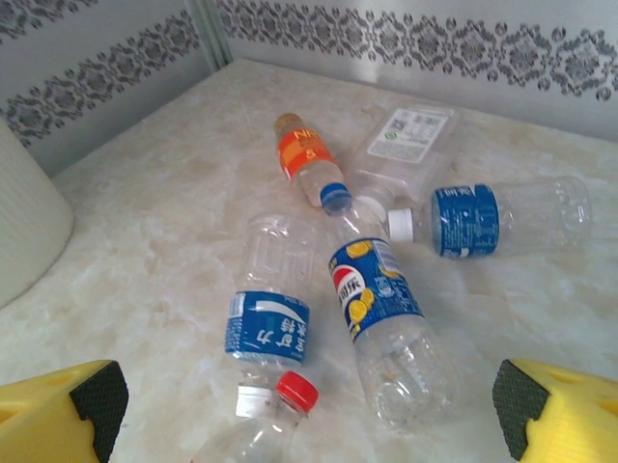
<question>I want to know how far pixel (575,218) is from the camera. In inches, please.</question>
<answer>13 inches</answer>
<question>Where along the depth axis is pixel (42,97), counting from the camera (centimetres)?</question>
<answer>59 centimetres</answer>
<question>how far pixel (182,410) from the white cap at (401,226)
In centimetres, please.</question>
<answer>24 centimetres</answer>
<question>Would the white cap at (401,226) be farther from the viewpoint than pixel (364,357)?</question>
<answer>yes</answer>
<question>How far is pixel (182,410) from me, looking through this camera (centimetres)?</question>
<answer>31 centimetres</answer>
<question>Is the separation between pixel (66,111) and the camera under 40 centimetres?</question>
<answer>no</answer>
